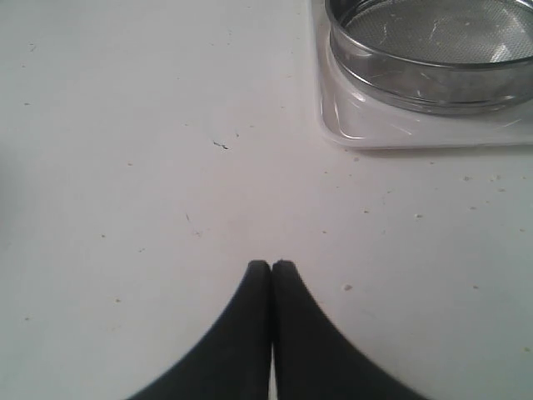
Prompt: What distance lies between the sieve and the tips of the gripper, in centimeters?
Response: 23.5 cm

